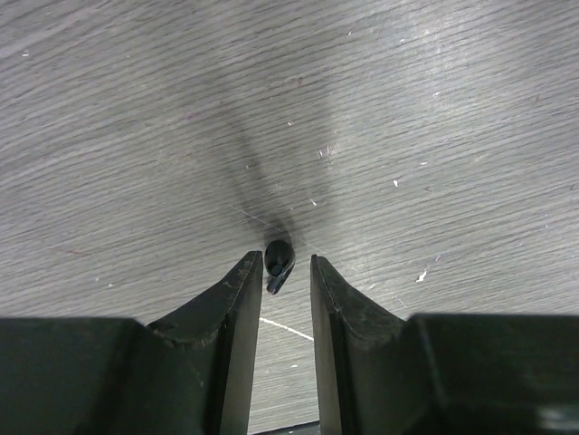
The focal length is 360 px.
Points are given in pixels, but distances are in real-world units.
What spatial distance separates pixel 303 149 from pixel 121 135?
0.220ft

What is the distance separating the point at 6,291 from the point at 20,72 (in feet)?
0.350

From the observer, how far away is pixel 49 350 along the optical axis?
32 mm

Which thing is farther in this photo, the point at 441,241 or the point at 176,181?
the point at 441,241

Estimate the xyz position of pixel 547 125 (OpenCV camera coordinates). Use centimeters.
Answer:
(10.0, -3.6, 13.5)

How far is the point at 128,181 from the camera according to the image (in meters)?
0.138

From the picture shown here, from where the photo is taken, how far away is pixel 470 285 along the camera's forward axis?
7.12 inches

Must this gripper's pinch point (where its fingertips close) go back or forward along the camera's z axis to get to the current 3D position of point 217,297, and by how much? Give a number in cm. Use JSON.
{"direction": "back", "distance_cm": 5.6}

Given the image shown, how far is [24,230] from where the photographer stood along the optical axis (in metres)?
0.148

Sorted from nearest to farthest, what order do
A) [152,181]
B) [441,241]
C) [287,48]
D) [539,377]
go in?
1. [539,377]
2. [287,48]
3. [152,181]
4. [441,241]

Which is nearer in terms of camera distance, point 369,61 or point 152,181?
point 369,61

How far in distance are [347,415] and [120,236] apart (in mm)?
123

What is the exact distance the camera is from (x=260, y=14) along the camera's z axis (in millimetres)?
110

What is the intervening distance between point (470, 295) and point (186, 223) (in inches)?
5.84

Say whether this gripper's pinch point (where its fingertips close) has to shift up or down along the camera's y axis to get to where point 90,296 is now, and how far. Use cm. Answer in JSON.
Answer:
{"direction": "down", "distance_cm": 2.1}

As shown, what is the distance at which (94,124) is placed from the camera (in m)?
0.125

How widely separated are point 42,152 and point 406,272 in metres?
0.163

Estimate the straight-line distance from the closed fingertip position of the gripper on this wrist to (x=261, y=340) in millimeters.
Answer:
69

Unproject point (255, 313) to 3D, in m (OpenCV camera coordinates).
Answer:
(-0.012, 0.032, 0.122)

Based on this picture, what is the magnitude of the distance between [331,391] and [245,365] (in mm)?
31

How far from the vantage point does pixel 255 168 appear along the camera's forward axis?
0.138 metres

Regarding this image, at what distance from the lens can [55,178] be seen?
13.6cm

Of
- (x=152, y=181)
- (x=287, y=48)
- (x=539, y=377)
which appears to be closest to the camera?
(x=539, y=377)

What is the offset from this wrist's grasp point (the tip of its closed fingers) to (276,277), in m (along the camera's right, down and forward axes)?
(-0.004, 0.010, 0.011)

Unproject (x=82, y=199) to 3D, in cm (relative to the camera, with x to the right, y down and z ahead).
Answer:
(-8.3, -0.8, 14.1)

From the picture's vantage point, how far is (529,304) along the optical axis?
0.629 ft
